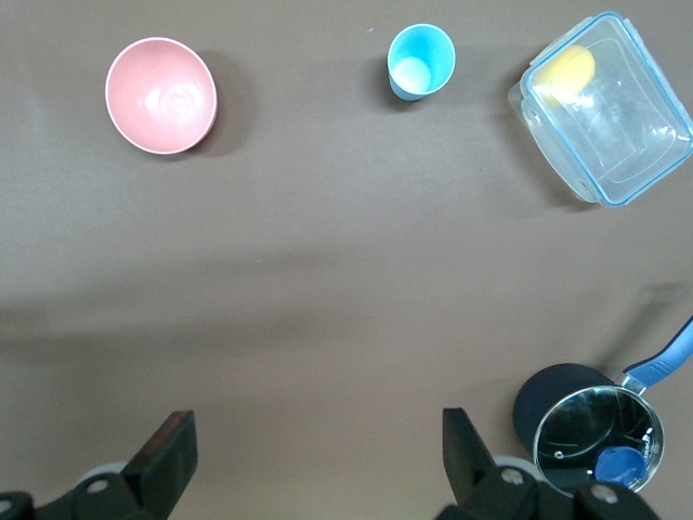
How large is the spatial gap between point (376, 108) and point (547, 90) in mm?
211

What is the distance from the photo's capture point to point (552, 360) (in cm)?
61.3

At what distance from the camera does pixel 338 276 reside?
1.952 feet

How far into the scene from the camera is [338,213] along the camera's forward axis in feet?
1.907

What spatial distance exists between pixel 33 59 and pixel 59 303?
0.334 m

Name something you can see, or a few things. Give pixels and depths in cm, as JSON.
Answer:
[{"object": "black pot", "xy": [574, 417], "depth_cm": 59.1}]

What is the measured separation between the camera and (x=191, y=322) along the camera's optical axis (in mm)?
608

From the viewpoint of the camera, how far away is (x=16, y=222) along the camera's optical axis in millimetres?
586

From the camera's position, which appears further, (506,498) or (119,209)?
(119,209)

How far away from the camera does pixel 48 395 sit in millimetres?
628

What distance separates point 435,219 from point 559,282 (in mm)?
200

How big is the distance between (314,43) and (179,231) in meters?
0.313

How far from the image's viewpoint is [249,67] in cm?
55.1

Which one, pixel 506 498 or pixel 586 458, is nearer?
pixel 506 498

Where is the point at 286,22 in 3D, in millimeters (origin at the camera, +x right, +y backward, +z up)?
(-82, -542, 312)

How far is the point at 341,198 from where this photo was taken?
0.578 metres

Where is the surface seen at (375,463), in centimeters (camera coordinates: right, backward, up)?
(4.0, -64.2, -31.0)

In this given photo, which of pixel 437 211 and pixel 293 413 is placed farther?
pixel 293 413
